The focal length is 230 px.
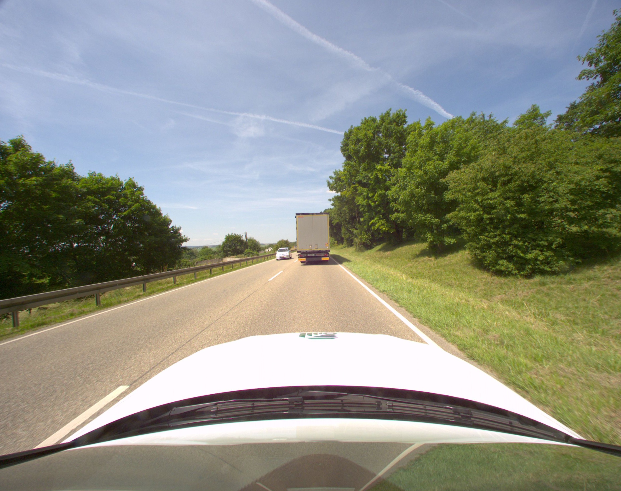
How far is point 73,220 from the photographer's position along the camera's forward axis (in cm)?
1343

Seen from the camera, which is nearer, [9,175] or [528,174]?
[528,174]

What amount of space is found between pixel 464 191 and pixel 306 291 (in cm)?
797

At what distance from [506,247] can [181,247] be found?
29568mm

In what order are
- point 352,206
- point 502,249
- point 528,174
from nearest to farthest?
point 528,174, point 502,249, point 352,206

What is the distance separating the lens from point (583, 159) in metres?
7.17

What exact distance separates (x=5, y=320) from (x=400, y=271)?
15078 millimetres

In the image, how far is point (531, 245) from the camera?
8.07 m

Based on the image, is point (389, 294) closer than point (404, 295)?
No

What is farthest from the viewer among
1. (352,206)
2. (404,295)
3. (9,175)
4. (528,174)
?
(352,206)

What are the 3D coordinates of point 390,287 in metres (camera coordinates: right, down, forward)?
(2.41, 1.35, 7.36)

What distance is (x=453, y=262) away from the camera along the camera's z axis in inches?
522

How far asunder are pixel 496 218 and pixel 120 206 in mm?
25382

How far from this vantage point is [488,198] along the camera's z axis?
8.61 meters

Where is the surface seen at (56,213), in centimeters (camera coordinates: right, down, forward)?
(-1497, -172, 1345)

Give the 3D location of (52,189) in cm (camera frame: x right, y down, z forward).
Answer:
(-1487, -307, 1315)

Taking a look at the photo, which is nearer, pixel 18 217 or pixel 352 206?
pixel 18 217

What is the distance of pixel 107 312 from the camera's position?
652cm

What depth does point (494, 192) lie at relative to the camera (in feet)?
29.6

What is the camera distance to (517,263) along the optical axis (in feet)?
27.8

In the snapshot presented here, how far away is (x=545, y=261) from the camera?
7.95 metres

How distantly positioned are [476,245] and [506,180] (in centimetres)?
275

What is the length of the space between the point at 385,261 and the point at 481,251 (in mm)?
9160
